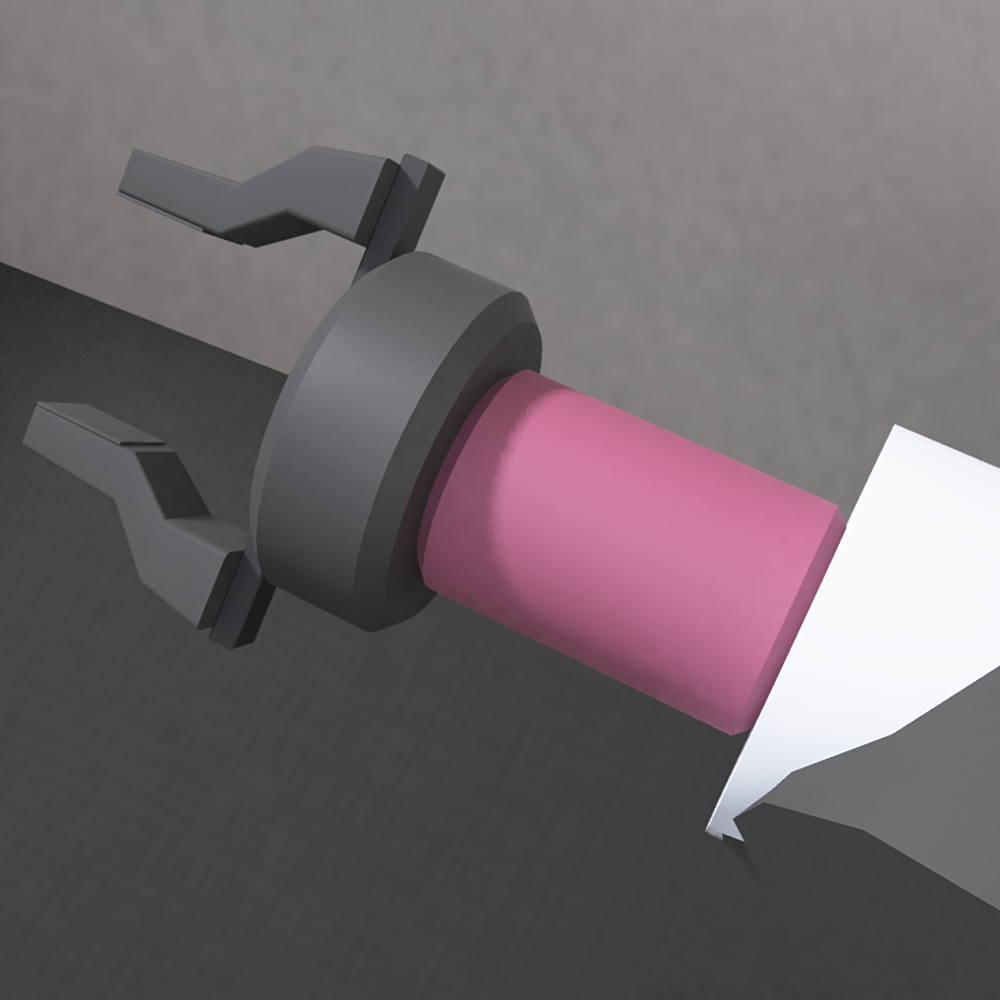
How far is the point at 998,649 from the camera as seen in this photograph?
0.215 meters

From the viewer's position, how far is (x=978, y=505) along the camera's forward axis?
0.757 ft

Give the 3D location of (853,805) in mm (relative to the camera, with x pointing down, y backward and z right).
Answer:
(45, -208, 52)

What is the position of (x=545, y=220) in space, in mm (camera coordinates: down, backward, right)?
(-79, -398, 13)

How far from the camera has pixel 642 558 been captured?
245 mm

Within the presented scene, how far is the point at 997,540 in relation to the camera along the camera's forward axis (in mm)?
224

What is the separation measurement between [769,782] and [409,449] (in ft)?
0.267

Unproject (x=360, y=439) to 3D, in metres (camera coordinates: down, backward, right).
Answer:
(-0.010, -0.243, -0.024)

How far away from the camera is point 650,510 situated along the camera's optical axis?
246 millimetres

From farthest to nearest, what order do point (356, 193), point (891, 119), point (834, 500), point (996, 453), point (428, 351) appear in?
point (834, 500) > point (996, 453) > point (891, 119) > point (356, 193) > point (428, 351)

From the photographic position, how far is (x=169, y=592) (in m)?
0.280

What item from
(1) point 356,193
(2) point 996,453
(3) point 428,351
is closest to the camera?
(3) point 428,351

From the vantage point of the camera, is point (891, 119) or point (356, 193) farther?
point (891, 119)

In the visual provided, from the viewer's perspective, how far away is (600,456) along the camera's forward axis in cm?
25.1

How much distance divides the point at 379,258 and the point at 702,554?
0.086m

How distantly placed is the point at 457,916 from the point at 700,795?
86mm

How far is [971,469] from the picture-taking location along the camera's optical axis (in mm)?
239

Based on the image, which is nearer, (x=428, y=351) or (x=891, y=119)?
(x=428, y=351)

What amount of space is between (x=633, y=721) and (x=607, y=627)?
0.730 feet

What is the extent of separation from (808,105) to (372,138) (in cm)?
13.4

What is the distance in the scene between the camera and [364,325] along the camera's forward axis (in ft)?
0.816

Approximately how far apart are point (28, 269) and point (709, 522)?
406mm

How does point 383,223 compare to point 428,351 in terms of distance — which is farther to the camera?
point 383,223
